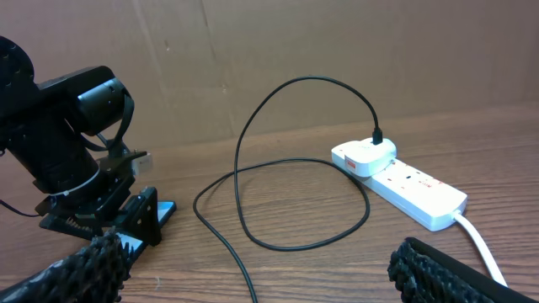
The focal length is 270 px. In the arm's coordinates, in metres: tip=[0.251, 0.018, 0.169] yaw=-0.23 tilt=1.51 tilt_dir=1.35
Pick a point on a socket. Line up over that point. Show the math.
Socket: at (413, 187)
Where the gripper would land: below the picture
Error right in the picture ≈ 0.157 m
Error up in the picture ≈ 0.212 m
Picture right, in the arm's axes = (cos(yaw), sin(yaw)) = (cos(-0.23), sin(-0.23)) = (0.974, -0.228)
Picture up, in the arm's axes = (-sin(yaw), cos(yaw)) = (0.228, 0.974)
Move = error right × picture right + error up × picture up = 0.157 × (0.974, -0.228) + 0.212 × (0.228, 0.974) = (0.201, 0.171) m
Target = tip + move = (0.251, 0.018) + (0.201, 0.171) = (0.452, 0.189) m
Length of the move = √(0.201² + 0.171²) = 0.264 m
Lined up already (within 0.02 m)? 0.264 ≥ 0.02, so no
